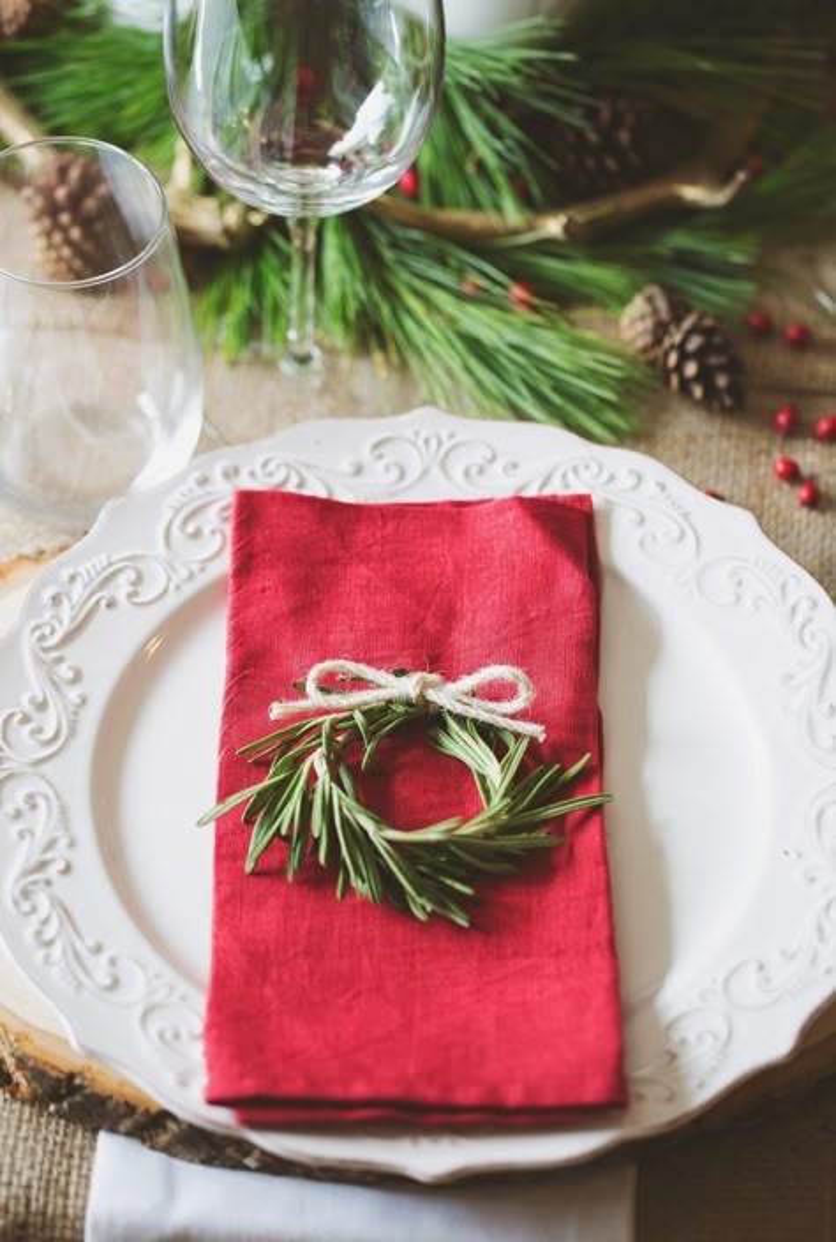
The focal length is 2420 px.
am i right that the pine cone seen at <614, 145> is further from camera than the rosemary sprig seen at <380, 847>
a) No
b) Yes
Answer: b)
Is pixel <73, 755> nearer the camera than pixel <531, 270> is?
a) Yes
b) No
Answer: a)
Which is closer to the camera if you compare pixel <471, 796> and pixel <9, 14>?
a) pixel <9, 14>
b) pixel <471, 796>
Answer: b)
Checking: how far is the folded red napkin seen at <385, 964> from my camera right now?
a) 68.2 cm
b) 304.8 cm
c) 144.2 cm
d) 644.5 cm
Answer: a)
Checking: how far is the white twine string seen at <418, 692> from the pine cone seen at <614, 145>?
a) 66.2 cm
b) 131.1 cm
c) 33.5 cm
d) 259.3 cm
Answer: c)
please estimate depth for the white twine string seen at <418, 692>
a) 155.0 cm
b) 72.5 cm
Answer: b)
